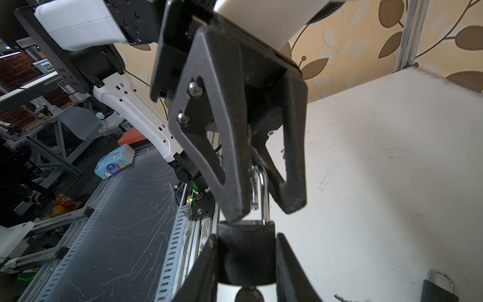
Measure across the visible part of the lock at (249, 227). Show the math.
True span: about 3.1 cm
Opposite edges: (218, 227), (274, 227)
Span in pixels = 274 - 218 = 56 px
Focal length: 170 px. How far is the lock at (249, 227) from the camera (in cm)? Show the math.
Distance from the camera = focal length * true span / span in pixels = 170 * 3.1 / 56 = 9.4 cm
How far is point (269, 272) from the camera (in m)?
0.07
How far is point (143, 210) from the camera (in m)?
0.54
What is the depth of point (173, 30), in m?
0.09
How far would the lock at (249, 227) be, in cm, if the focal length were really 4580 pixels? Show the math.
Distance from the camera = focal length * true span / span in pixels = 4580 * 3.1 / 56 = 253.5 cm
